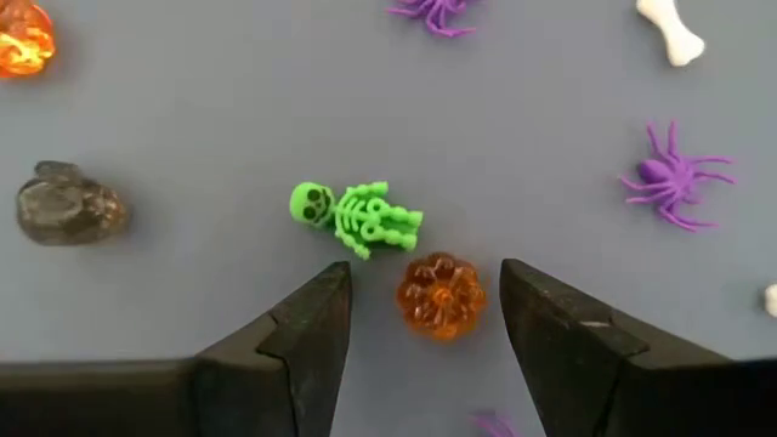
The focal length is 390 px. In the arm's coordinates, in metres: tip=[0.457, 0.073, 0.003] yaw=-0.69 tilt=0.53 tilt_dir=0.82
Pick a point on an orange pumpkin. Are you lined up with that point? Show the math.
Orange pumpkin: at (442, 293)
Spot straight below the gripper: (425, 286)
Gap right in the picture ≈ 0.004 m
Gap up in the picture ≈ -0.002 m
Picture right, in the arm's axes = (cos(yaw), sin(yaw)) = (cos(-0.69), sin(-0.69)) = (0.771, -0.637)
Picture up, in the arm's axes = (-sin(yaw), cos(yaw)) = (0.637, 0.771)
Move = gap right × picture right + gap up × picture up = 0.004 × (0.771, -0.637) + (-0.002) × (0.637, 0.771) = (0.002, -0.004) m
Target = tip + move = (0.457, 0.073) + (0.002, -0.004) = (0.459, 0.069) m
Distance to move = √(0.002² + (-0.004)²) = 0.004 m
Lined up (within 0.02 m)? 0.004 < 0.02, so yes
